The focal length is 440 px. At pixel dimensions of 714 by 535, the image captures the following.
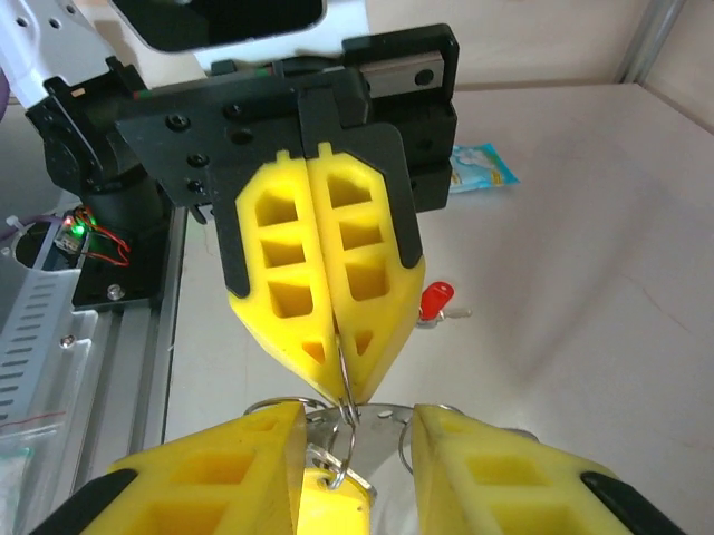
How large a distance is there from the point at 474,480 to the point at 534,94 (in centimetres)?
73.6

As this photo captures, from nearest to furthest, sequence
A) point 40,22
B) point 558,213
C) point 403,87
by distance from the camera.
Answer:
point 403,87, point 40,22, point 558,213

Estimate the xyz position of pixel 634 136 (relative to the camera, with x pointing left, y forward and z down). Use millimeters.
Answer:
(-386, 600, -181)

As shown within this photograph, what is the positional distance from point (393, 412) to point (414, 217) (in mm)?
223

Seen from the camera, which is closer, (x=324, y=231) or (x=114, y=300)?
(x=324, y=231)

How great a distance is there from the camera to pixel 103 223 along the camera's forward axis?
0.373 m

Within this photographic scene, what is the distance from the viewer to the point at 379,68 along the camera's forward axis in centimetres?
13.0

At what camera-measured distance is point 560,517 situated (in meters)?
0.059

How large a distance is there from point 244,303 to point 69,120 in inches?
10.96

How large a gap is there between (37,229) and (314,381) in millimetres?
444

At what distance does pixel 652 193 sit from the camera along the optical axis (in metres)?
0.504

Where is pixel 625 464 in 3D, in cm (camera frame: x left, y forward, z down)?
(-17.9, 28.7, 13.0)

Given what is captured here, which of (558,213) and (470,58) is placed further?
(470,58)

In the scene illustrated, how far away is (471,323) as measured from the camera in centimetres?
36.4

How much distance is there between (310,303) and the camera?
0.376 ft

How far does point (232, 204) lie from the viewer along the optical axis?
0.366 ft

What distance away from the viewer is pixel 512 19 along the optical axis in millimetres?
665

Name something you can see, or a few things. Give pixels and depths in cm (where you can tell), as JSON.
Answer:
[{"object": "yellow-headed key", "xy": [335, 502]}, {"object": "silvery keyring", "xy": [348, 383]}, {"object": "red-headed key", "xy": [436, 300], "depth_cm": 37.6}]
